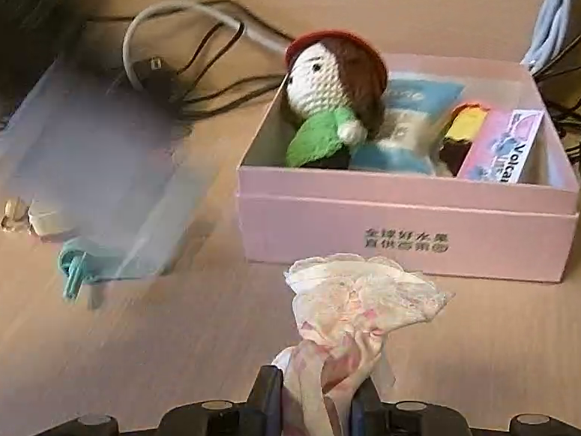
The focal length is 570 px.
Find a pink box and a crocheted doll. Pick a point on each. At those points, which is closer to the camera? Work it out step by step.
Pink box: at (442, 226), depth ≈ 31.3 cm
Crocheted doll: at (338, 73), depth ≈ 37.1 cm
Depths: 31.3 < 37.1
Answer: pink box
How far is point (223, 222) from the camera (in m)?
0.389
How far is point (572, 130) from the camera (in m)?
0.469
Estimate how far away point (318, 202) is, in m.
0.318
